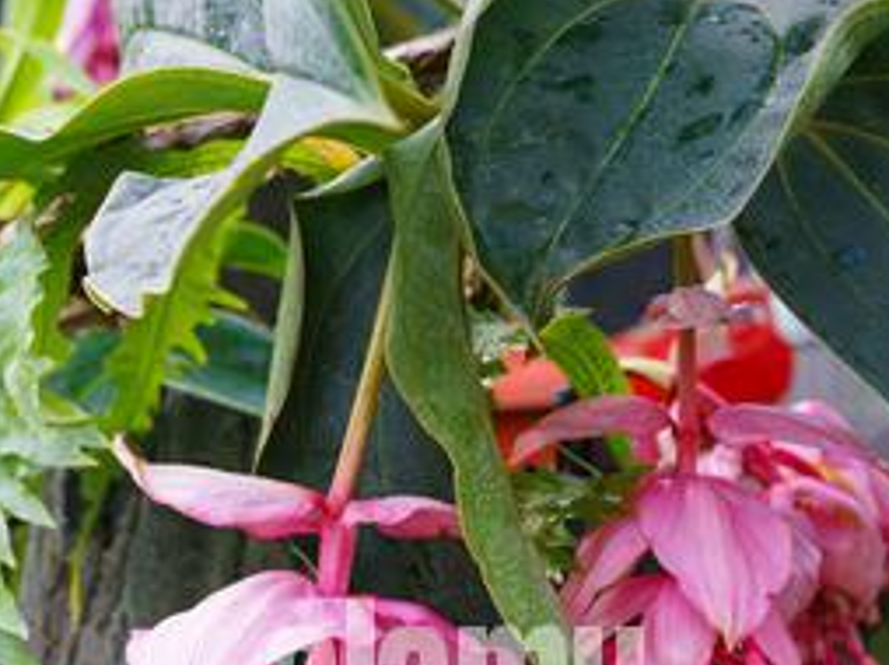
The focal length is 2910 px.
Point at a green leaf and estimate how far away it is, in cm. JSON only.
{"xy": [453, 386], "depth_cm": 96.2}
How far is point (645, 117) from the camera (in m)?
0.977
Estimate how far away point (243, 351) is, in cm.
132.4
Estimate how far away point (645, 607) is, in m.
1.071
